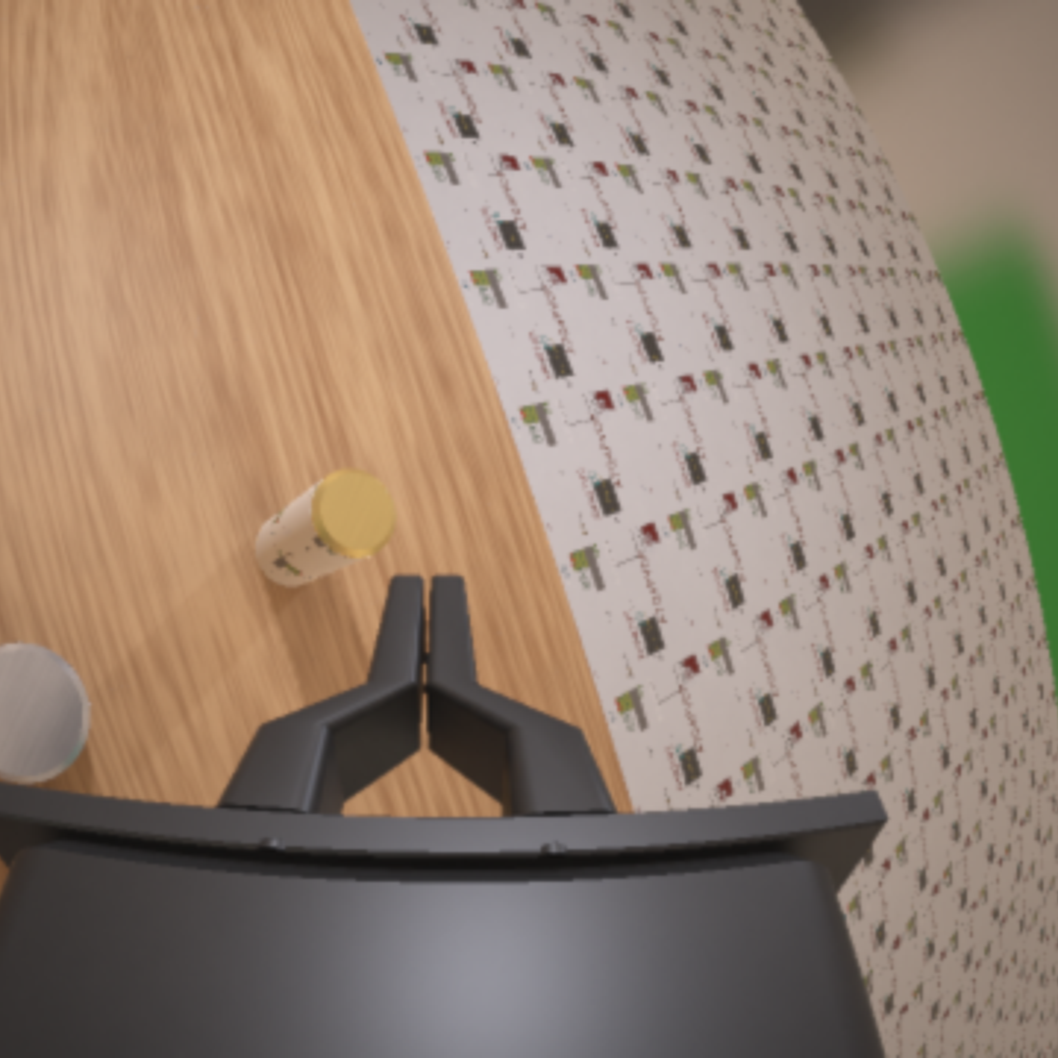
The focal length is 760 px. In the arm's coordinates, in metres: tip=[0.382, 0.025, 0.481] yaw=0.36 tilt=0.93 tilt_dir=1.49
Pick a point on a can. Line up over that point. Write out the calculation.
Can: at (22, 712)
Going straight down, the gripper lands at: (155, 668)
Offset right in the picture ~ -0.086 m
Offset up in the picture ~ -0.033 m
Picture right, in the arm's axes = (cos(yaw), sin(yaw)) = (cos(0.36), sin(0.36)) = (0.936, 0.352)
Picture up, in the arm's axes = (-sin(yaw), cos(yaw)) = (-0.352, 0.936)
Move = offset right * picture right + offset up * picture up = -0.086 * (0.936, 0.352) + (-0.033) * (-0.352, 0.936) = (-0.069, -0.061) m
Target = tip + move = (0.382, 0.025) + (-0.069, -0.061) = (0.313, -0.036) m
Length of the move = sqrt((-0.069)**2 + (-0.061)**2) = 0.092 m
Lined up to begin with (within 0.02 m)? 0.092 >= 0.02, so no
